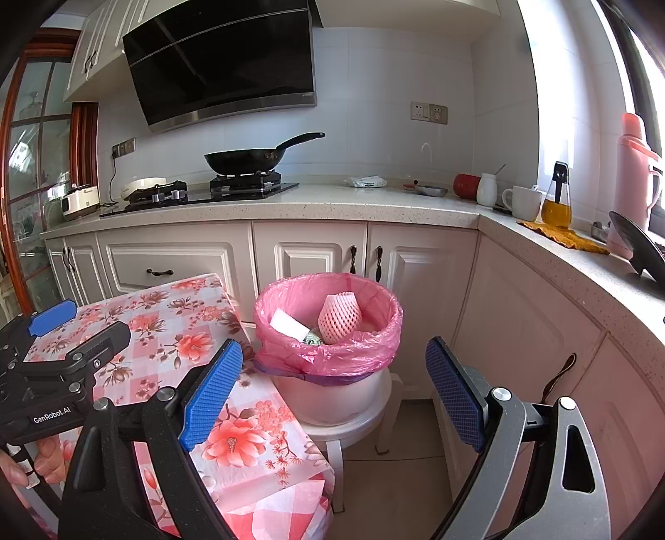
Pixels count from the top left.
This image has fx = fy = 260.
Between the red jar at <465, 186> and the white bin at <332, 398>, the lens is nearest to the white bin.
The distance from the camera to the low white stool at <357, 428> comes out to 16.7 inches.
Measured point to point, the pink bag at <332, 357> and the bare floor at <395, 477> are 27.1 inches apart.
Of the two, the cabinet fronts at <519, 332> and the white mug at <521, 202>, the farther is the white mug.
